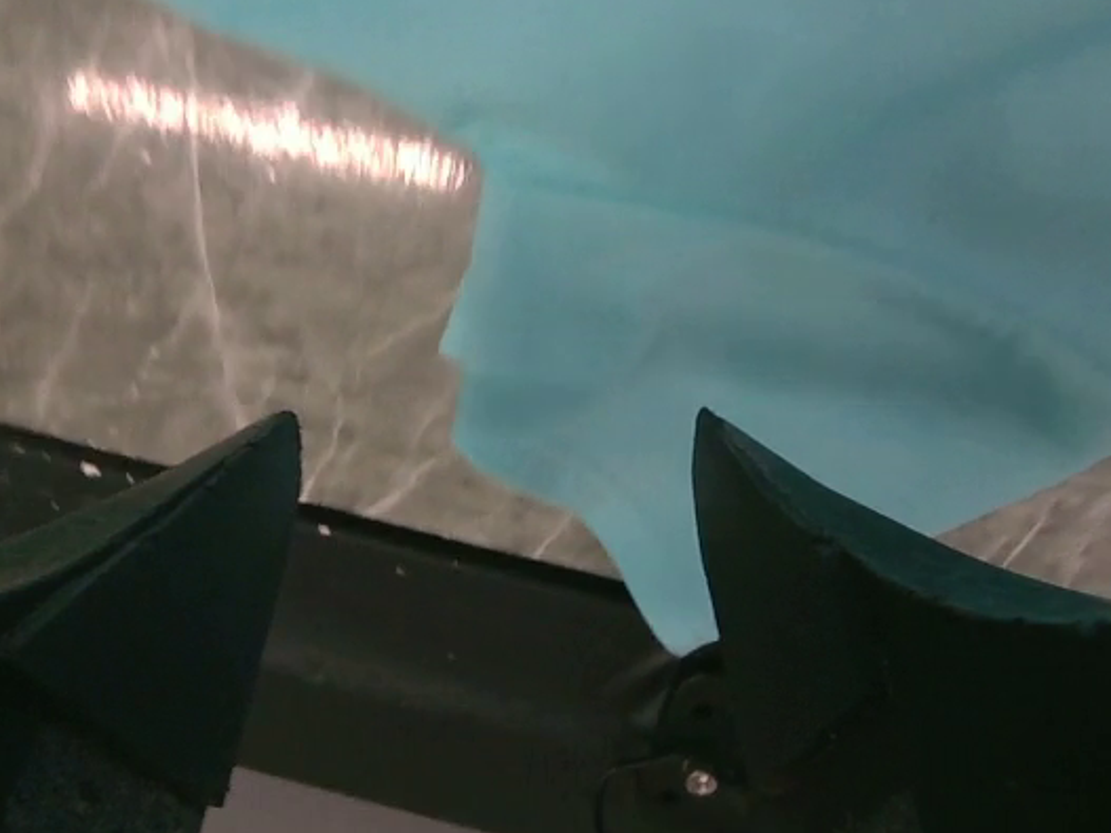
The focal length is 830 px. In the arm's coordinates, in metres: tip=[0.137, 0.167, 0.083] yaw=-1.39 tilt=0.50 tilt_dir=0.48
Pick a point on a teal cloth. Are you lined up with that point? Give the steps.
Teal cloth: at (816, 104)
Going straight down, the gripper lands at: (553, 292)
Offset right in the image ~ 0.061 m
Offset up in the image ~ 0.049 m
Image right, in the arm's axes = (cos(yaw), sin(yaw)) = (cos(-1.39), sin(-1.39)) = (0.180, -0.984)
Image up, in the arm's axes = (-sin(yaw), cos(yaw)) = (0.984, 0.180)
Move = offset right * image right + offset up * image up = 0.061 * (0.180, -0.984) + 0.049 * (0.984, 0.180) = (0.059, -0.051) m
New position = tip + move = (0.137, 0.167) + (0.059, -0.051) = (0.196, 0.116) m
Length of the move = sqrt(0.059**2 + (-0.051)**2) = 0.078 m
Lined up (within 0.02 m)? 0.078 >= 0.02, so no
